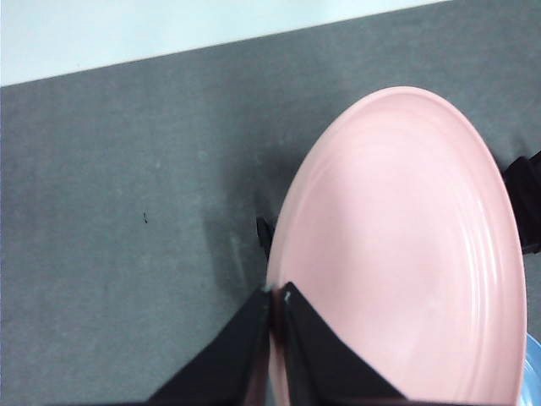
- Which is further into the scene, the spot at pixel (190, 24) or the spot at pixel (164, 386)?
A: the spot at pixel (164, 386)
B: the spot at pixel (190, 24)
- B: the spot at pixel (190, 24)
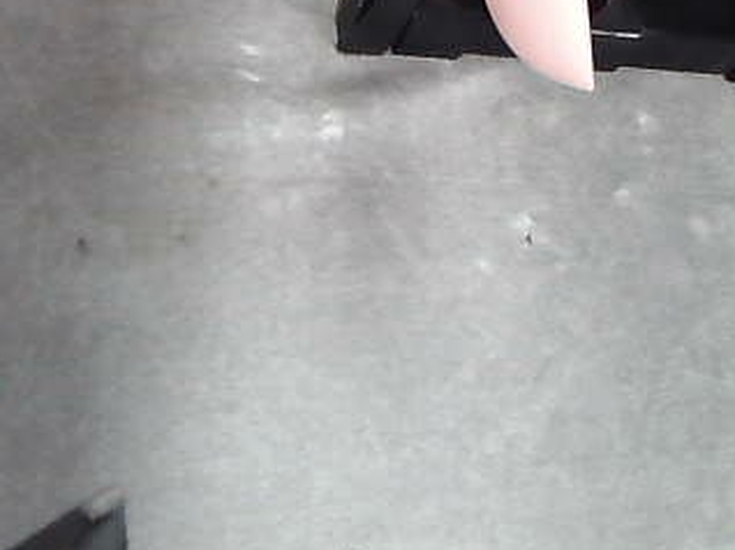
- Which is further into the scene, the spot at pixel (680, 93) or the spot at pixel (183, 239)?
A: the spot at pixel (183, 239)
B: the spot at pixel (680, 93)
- B: the spot at pixel (680, 93)
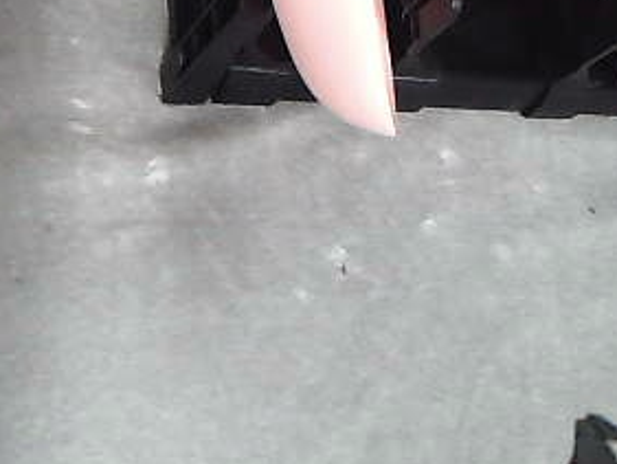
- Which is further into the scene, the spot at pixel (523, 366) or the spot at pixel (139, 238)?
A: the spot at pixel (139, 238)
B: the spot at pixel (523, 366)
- B: the spot at pixel (523, 366)
